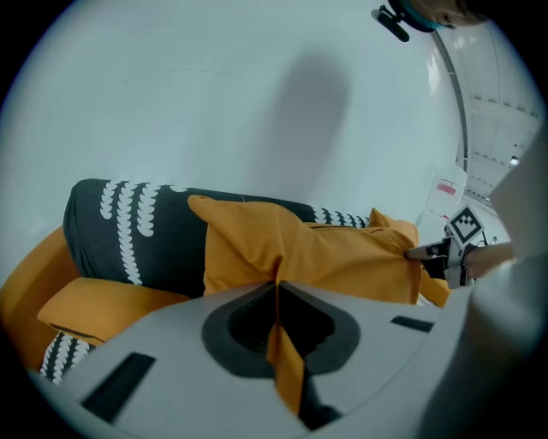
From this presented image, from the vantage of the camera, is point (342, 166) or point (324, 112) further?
point (342, 166)

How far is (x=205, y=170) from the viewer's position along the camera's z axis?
259mm

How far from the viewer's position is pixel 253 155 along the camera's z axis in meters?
0.275

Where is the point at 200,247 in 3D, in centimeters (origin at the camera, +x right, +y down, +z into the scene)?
(-16.1, 5.8, 25.7)

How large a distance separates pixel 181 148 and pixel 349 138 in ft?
1.430

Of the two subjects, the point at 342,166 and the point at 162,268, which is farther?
the point at 342,166

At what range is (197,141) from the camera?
226 mm

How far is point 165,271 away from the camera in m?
0.235

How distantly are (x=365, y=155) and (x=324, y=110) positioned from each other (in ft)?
0.667

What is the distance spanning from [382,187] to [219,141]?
59.6cm

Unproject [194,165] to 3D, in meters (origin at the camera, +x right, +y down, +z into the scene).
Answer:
(-0.176, -0.123, 0.247)

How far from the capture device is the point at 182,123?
198 millimetres

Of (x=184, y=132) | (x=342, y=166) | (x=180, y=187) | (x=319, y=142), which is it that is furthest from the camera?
(x=342, y=166)

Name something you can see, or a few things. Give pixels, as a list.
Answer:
- cushion [324, 257]

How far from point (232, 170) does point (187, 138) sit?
12.3cm

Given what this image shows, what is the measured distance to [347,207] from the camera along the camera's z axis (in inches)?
16.86

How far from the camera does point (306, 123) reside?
0.268m

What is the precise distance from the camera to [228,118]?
0.223 metres
